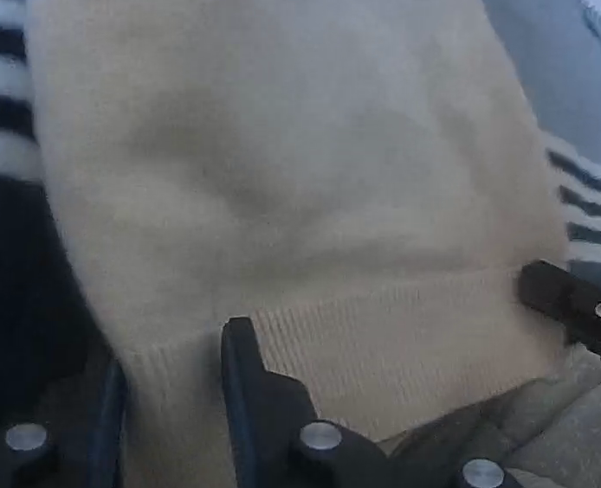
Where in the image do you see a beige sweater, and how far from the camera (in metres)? (x=271, y=65), 0.170 m
